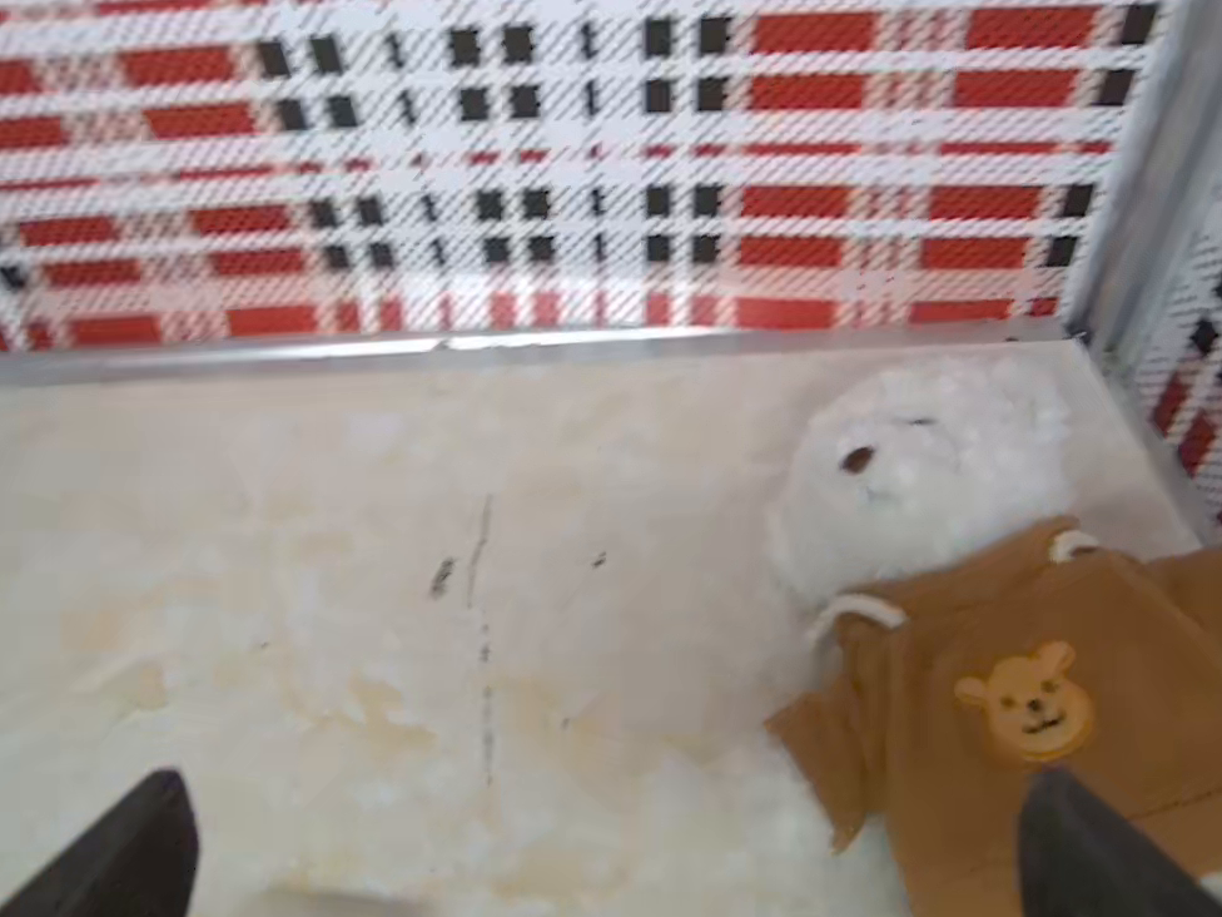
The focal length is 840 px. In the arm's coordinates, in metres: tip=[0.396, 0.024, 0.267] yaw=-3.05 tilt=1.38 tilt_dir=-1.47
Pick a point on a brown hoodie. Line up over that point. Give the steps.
Brown hoodie: at (1033, 652)
Going straight down, the gripper lands: below the picture
Gap right in the picture ≈ 0.143 m
Gap up in the picture ≈ 0.123 m
Picture right, in the arm's axes = (cos(yaw), sin(yaw)) = (cos(-3.05), sin(-3.05)) = (-0.996, -0.091)
Picture up, in the arm's axes = (-sin(yaw), cos(yaw)) = (0.091, -0.996)
Move = gap right * picture right + gap up * picture up = 0.143 * (-0.996, -0.091) + 0.123 * (0.091, -0.996) = (-0.131, -0.136) m
Target = tip + move = (0.396, 0.024) + (-0.131, -0.136) = (0.265, -0.112) m
Length of the move = sqrt((-0.131)^2 + (-0.136)^2) = 0.189 m
Lined up before the move (within 0.02 m)? 0.189 >= 0.02, so no
